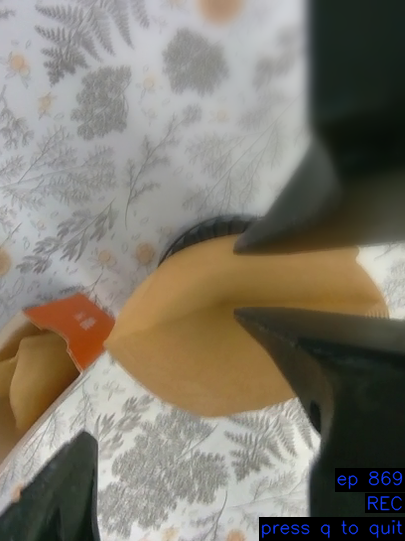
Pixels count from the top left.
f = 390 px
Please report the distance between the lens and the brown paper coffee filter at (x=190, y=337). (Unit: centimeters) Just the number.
17.0
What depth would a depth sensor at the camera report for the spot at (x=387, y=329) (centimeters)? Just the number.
8.8
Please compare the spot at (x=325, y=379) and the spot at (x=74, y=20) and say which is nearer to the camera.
spot at (x=325, y=379)
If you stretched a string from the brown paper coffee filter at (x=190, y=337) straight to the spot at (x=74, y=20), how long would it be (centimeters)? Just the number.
33.3
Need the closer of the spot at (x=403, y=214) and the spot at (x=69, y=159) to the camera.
spot at (x=403, y=214)
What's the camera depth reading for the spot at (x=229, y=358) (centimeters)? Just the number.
16.9
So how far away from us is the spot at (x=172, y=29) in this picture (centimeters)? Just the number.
35.4
